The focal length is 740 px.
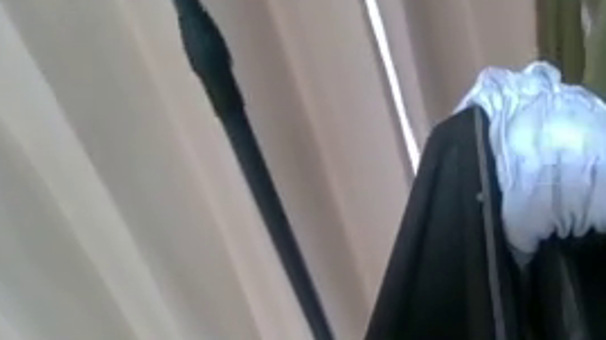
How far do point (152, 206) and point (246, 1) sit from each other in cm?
29.3

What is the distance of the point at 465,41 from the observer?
2.801 ft

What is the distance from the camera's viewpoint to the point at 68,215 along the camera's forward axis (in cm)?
96.2

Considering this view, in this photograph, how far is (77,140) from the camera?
0.892 metres

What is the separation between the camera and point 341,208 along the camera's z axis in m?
0.976

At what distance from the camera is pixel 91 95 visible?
2.805 ft

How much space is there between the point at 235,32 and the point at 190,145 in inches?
6.00

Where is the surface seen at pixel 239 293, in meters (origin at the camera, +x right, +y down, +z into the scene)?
(-0.082, 0.171, 1.048)

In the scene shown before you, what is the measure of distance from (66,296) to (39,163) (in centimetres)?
21.6

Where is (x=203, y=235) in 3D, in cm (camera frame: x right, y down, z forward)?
(-12.1, 8.3, 97.9)

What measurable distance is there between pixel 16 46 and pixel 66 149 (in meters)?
0.132

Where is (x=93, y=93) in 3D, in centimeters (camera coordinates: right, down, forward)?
(-22.2, -8.4, 85.3)

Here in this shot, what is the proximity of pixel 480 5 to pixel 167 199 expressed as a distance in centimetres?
44.4

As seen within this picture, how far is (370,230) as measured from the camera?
100.2 centimetres

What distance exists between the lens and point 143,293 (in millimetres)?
1044

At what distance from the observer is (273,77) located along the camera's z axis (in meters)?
0.859

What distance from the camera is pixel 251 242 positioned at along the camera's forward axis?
0.998 m

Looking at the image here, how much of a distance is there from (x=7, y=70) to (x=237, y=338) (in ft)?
1.593
